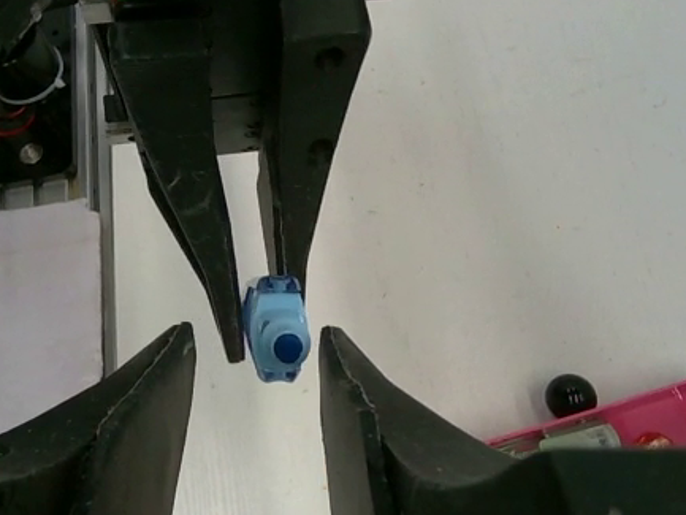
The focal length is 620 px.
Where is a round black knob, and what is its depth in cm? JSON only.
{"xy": [569, 392], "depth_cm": 38.4}
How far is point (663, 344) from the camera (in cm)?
42.0
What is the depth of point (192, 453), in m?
0.42
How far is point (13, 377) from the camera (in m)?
0.46
